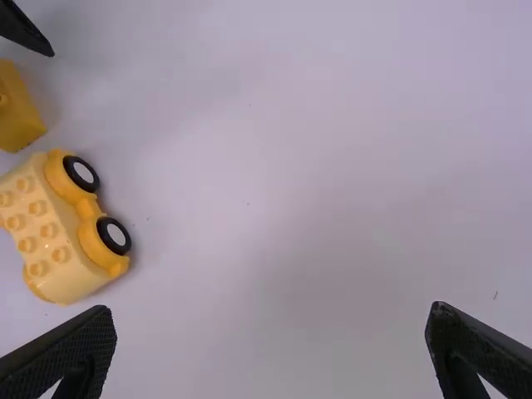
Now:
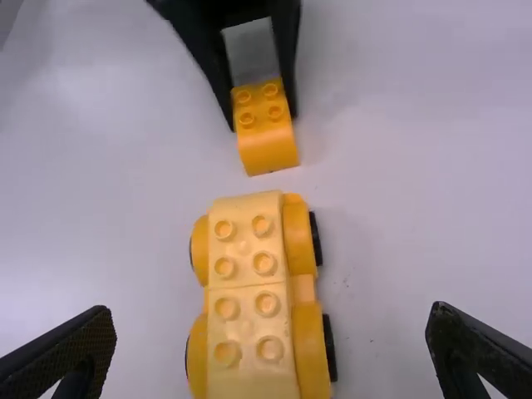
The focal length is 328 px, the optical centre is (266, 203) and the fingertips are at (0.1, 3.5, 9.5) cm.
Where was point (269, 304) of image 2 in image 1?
[49, 229]
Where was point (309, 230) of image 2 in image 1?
[66, 174]
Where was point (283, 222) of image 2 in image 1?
[46, 175]
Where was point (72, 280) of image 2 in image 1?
out of view
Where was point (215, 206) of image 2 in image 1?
out of view
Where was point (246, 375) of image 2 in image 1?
[53, 274]
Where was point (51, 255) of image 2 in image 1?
out of view
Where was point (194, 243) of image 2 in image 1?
out of view
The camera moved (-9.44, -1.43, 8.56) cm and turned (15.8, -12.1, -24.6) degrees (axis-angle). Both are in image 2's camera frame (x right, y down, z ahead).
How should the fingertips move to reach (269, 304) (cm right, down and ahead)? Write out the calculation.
Match in image 1: (49, 229)
Lens distortion: small
Without the rotation = (49, 229) rotated by (-15.8, 12.1, 24.6) degrees = (122, 240)
Parallax in x = 122 - 269 = -147 px
Pixels from centre = 122 - 266 = -144 px
Depth = (focal length * move right - pixels from centre * move ahead) / parallax = (328 * (-9.44) - (-144) * 8.56) / (-147) = (-3096.32 - (-1232.64)) / (-147) = -1863.68 / (-147) = 12.7 cm
Right of the camera = (x - centre x) * depth / focal length = (269 - 266) * 12.7 / 328 = 0.1 cm
Down from the camera = (y - centre y) * depth / focal length = (304 - 203) * 12.7 / 328 = 3.9 cm
From the fingertips = (right, down, depth) - fingertips = (0.1, 3.9, 12.7) - (0.1, 3.5, 9.5) = (0.0, 0.4, 3.2) cm
Between the fingers? no
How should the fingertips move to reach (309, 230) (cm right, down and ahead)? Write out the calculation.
Match in image 1: (66, 174)
Lens distortion: small
Without the rotation = (66, 174) rotated by (-15.8, 12.1, 24.6) degrees = (160, 202)
Parallax in x = 160 - 309 = -149 px
Pixels from centre = 160 - 266 = -106 px
Depth = (focal length * move right - pixels from centre * move ahead) / parallax = (328 * (-9.44) - (-106) * 8.56) / (-149) = (-3096.32 - (-907.36)) / (-149) = -2188.96 / (-149) = 14.7 cm
Right of the camera = (x - centre x) * depth / focal length = (309 - 266) * 14.7 / 328 = 1.9 cm
Down from the camera = (y - centre y) * depth / focal length = (230 - 203) * 14.7 / 328 = 1.2 cm
From the fingertips = (right, down, depth) - fingertips = (1.9, 1.2, 14.7) - (0.1, 3.5, 9.5) = (1.8, -2.3, 5.2) cm
Between the fingers? no
